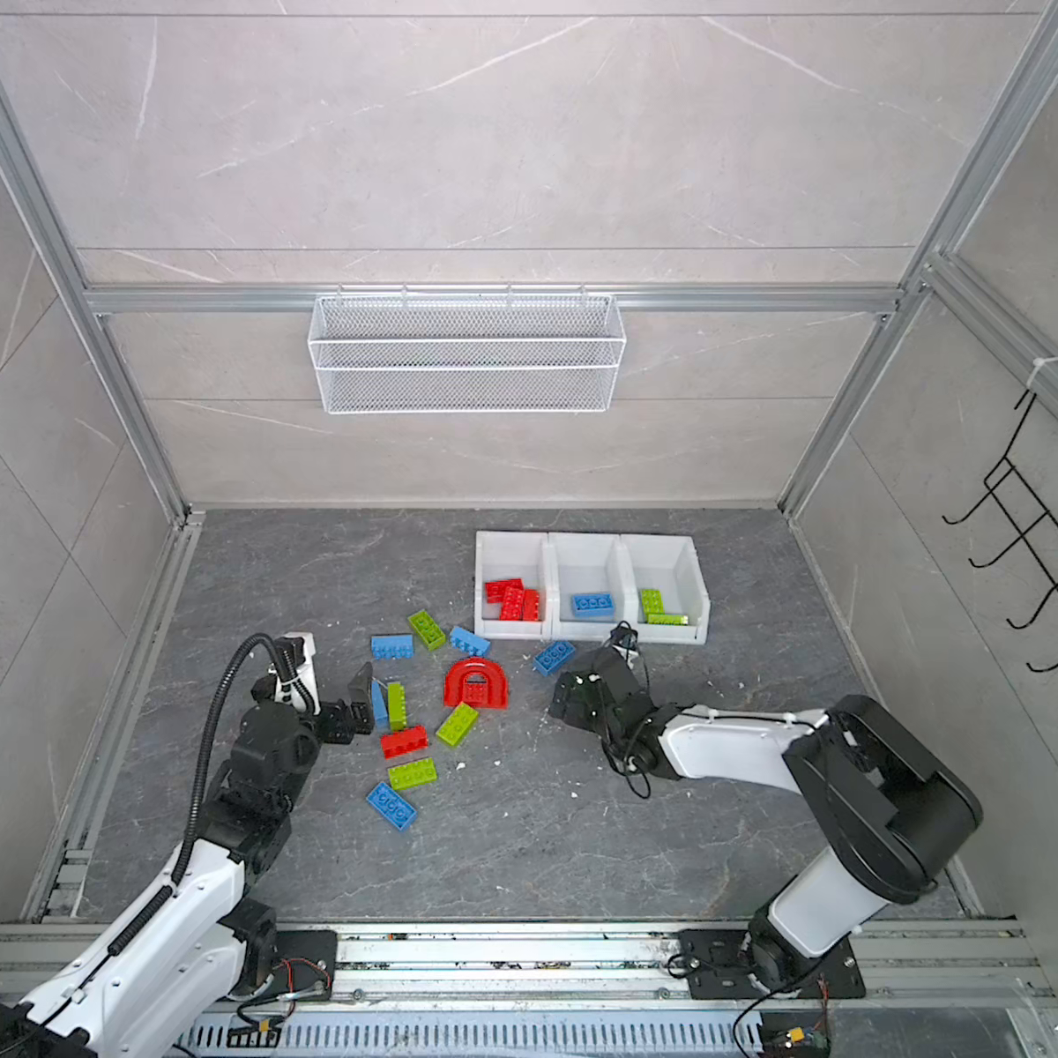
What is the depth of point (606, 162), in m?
0.810
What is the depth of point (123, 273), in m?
0.920
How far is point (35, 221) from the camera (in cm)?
83.5
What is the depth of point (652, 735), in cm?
67.4
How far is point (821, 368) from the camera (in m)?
1.043
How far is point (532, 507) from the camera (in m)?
1.246
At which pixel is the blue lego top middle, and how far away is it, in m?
(461, 639), 1.010 m
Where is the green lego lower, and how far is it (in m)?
(409, 775), 0.891 m
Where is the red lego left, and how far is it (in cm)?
(394, 744), 91.1 cm
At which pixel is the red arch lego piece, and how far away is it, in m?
(480, 682), 0.980 m
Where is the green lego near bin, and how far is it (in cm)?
(651, 601), 107.9 cm
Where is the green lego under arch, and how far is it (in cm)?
(463, 718), 93.7 cm
